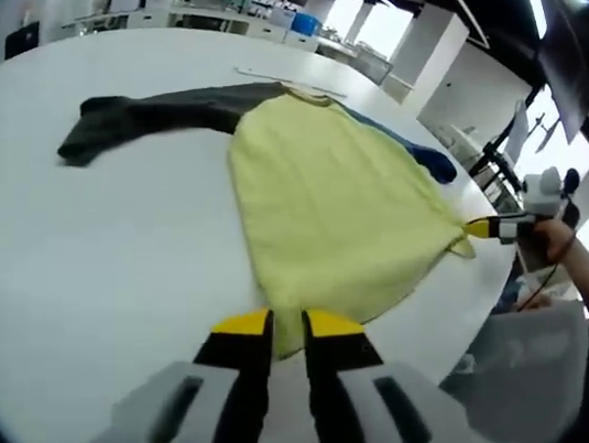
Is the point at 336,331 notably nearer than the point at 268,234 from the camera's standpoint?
Yes

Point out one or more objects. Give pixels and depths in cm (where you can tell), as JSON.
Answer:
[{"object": "white table", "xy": [55, 263]}, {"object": "yellow garment", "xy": [330, 203], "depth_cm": 23.4}]

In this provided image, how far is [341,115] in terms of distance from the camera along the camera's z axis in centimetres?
40.9

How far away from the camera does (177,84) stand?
0.948 feet

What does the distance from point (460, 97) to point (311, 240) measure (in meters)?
5.435

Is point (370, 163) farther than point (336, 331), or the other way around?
point (370, 163)

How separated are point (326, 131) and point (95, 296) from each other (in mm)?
348

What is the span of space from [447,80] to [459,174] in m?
5.046

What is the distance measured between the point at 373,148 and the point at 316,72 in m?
0.433

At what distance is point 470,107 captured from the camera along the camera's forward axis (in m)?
3.320

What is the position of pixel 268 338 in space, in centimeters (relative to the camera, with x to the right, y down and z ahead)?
(-1.1, 5.1, 9.2)

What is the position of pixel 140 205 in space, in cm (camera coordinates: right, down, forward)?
(-12.1, -1.2, 15.3)

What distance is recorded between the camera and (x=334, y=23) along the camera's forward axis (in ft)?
14.729

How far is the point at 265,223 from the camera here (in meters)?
0.188

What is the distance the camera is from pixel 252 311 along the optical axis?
14.3 centimetres

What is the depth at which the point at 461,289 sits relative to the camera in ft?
0.785

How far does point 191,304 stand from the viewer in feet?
0.424
